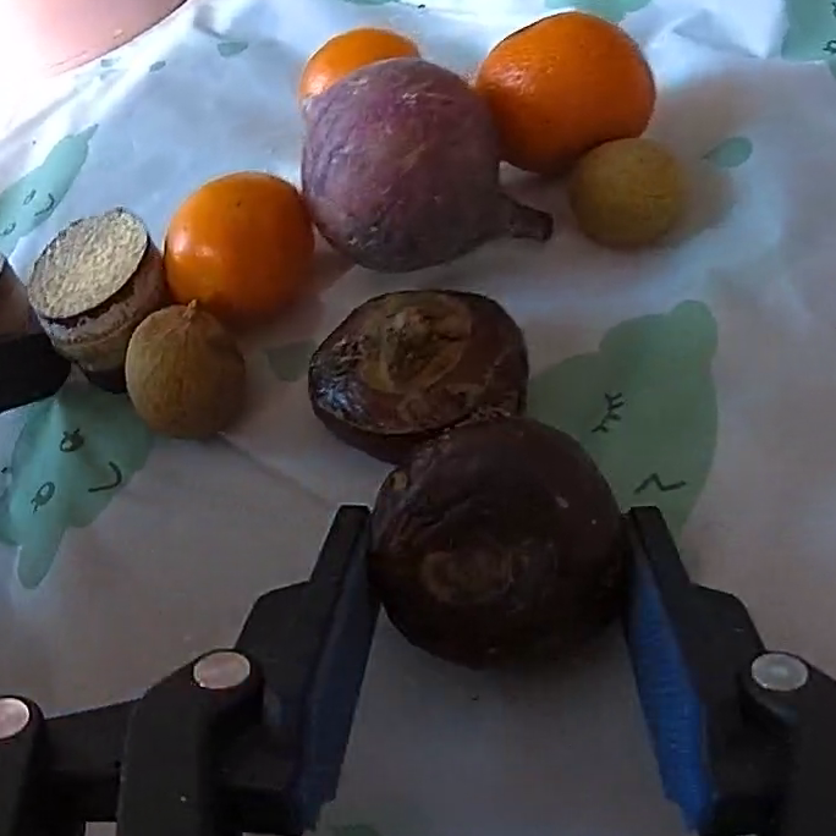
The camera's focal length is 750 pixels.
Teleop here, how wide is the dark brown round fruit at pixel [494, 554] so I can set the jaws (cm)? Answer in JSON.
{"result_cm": 3.7}
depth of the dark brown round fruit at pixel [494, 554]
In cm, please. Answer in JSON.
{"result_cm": 10.2}
